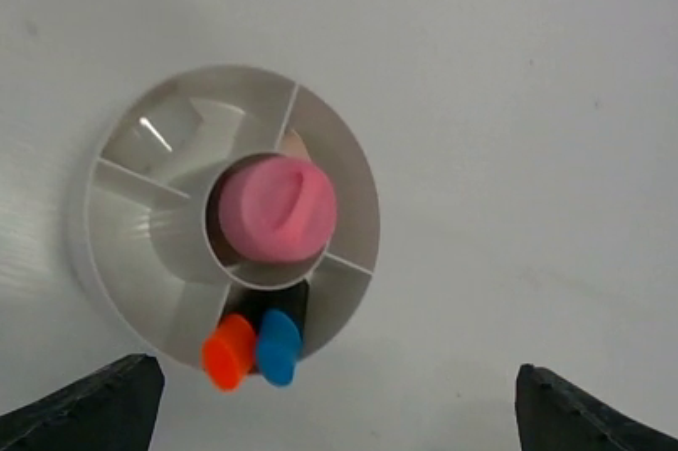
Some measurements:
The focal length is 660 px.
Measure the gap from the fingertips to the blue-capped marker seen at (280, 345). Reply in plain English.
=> It measures 160mm.
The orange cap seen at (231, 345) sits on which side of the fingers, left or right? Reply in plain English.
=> My answer: left.
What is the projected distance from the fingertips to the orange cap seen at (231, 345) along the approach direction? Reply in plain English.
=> 89mm more.
